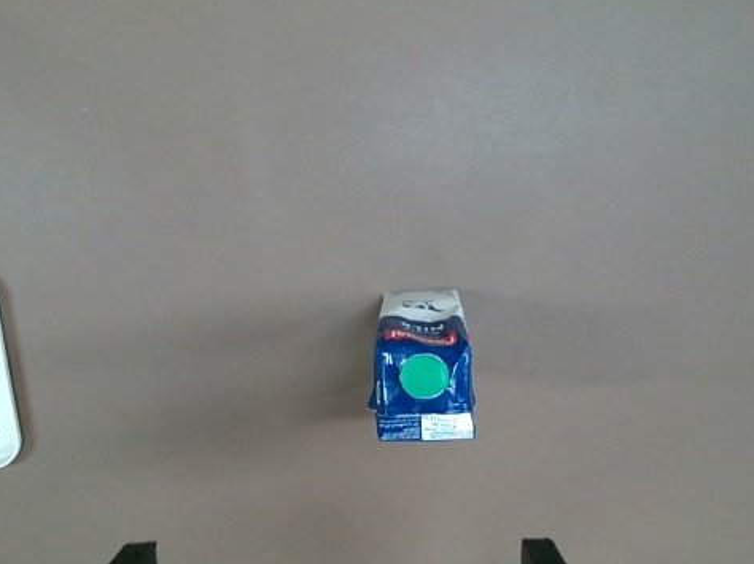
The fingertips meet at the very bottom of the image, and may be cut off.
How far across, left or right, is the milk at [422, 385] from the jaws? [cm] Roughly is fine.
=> Right: 4 centimeters
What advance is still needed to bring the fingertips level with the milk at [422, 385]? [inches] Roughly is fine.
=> Roughly 11 inches
